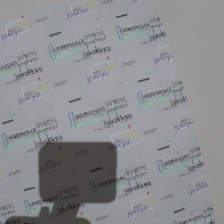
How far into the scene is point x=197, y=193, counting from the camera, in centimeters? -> 22.5 centimeters.
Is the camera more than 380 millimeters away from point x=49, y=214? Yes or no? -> No.
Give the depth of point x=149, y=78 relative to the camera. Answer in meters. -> 0.224 meters.
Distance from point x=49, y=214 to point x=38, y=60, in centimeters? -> 13.6 centimeters.
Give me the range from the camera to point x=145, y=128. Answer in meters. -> 0.222 meters.
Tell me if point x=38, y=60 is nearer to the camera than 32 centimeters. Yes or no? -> Yes.
